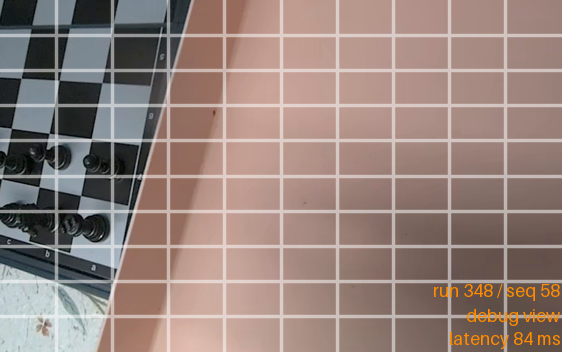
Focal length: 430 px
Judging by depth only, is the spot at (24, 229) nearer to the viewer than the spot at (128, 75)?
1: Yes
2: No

1

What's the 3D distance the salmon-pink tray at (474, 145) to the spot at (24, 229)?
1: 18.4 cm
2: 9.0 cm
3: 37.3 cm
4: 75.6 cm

1

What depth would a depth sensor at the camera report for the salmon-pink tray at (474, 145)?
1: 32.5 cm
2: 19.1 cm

2

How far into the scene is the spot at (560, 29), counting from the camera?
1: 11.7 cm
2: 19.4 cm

2

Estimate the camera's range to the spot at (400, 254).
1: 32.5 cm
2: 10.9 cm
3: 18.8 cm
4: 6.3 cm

3

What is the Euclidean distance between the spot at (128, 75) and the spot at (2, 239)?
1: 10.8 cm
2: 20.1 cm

1

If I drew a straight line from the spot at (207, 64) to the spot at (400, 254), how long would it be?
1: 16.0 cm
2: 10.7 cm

2

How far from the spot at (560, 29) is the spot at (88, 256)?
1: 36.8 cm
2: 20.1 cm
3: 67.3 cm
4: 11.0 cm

2

